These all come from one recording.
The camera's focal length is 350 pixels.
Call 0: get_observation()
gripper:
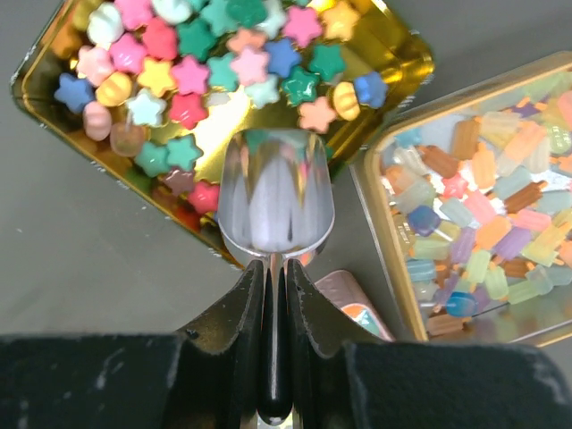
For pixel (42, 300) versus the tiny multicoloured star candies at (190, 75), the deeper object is pixel (42, 300).
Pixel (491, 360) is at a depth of 32 mm.
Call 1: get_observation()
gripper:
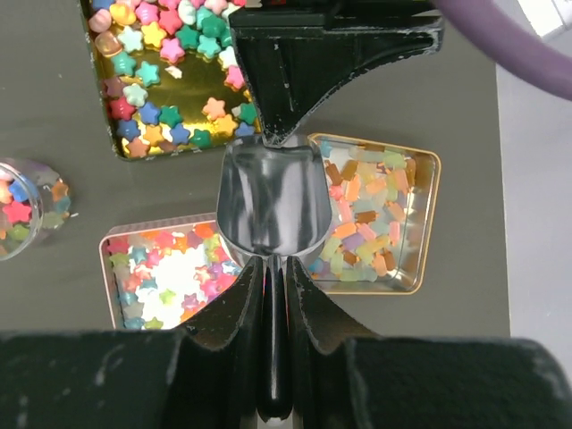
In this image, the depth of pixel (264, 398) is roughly 89 mm.
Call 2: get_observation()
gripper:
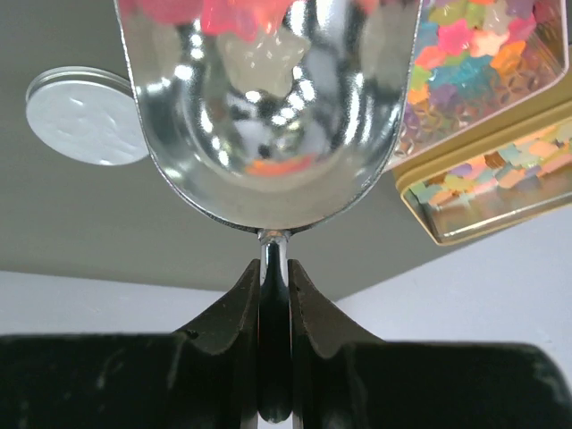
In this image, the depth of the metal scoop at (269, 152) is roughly 106 mm.
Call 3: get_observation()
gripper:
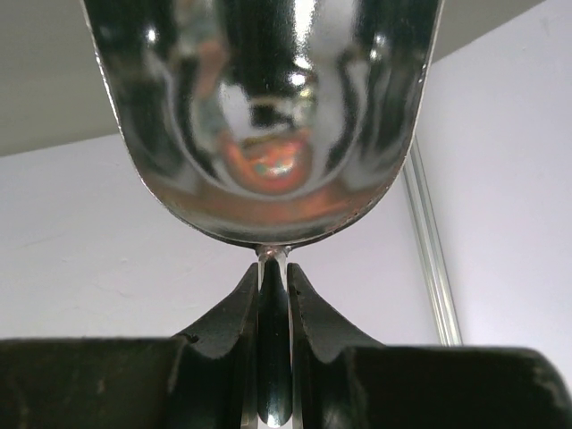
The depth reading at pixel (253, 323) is 81 mm.
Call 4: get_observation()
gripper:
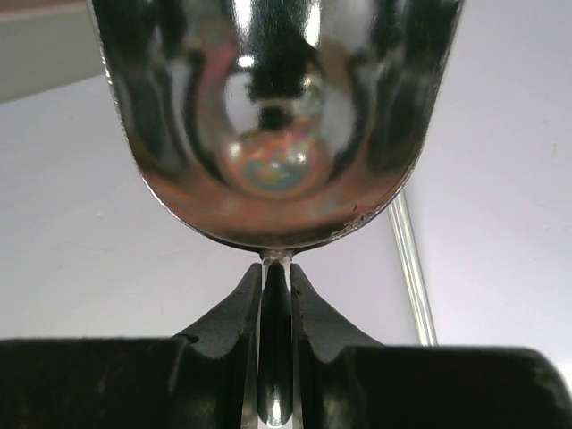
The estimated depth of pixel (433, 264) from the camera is 729 mm.
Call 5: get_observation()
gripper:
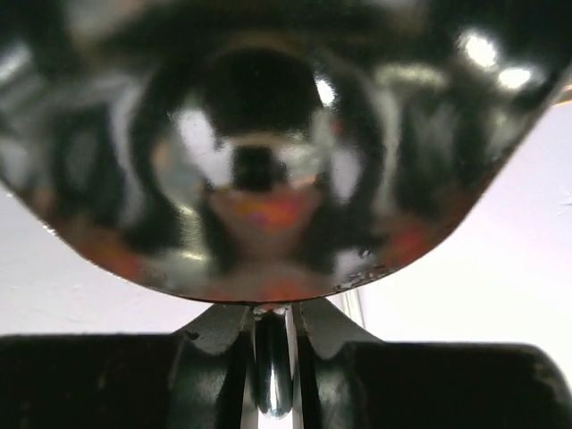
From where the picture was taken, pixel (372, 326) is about 716 mm away.
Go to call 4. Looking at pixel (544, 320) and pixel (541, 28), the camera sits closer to pixel (541, 28).
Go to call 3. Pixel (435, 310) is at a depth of 650 mm.
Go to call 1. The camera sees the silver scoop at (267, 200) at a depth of 164 mm.
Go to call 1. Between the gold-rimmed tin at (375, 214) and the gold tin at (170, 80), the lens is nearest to the gold tin.
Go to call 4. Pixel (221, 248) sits 580 mm from the camera.
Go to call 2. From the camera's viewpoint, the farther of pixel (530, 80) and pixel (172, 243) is pixel (172, 243).
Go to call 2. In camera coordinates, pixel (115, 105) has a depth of 237 mm.
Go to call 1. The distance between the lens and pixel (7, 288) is 363 mm.
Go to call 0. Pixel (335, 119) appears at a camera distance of 235 mm.
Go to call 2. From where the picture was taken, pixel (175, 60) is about 97 mm away.
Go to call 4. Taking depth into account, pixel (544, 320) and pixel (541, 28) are 425 mm apart.
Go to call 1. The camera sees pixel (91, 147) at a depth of 367 mm.
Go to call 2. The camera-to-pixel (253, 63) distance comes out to 95 mm.
